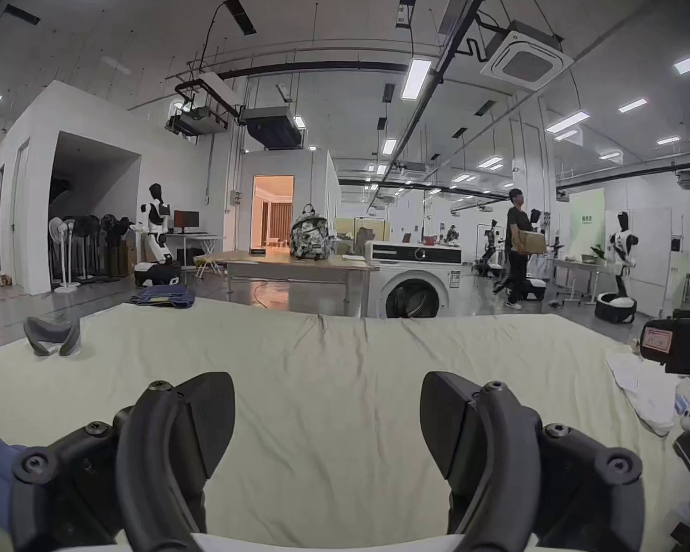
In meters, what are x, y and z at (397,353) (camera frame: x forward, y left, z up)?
(0.685, -0.149, -0.219)

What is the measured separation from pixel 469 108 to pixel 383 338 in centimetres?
868.0

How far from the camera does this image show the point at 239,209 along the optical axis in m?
6.26

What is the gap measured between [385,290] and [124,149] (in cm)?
504.4

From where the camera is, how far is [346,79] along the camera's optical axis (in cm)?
541.5

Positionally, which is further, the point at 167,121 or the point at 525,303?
the point at 167,121

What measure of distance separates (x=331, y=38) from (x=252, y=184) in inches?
165.22

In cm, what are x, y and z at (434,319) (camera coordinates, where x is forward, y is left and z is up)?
(98.2, -36.3, -17.8)

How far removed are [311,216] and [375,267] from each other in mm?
499

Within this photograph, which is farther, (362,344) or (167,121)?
(167,121)

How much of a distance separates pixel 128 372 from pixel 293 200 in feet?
20.75

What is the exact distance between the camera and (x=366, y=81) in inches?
217.78

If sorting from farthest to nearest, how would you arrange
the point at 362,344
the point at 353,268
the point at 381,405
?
the point at 353,268 → the point at 362,344 → the point at 381,405

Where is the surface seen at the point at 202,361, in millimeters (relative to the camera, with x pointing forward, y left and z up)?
(521, 336, -211)

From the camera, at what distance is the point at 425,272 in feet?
4.91

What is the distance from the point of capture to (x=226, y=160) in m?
5.38

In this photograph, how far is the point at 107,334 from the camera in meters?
0.50

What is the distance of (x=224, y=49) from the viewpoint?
3545 millimetres

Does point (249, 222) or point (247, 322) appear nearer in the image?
point (247, 322)

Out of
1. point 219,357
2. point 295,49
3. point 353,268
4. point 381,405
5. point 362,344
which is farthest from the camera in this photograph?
point 295,49

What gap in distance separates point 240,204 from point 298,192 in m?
1.64

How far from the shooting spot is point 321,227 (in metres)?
1.47

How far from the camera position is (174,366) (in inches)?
18.61
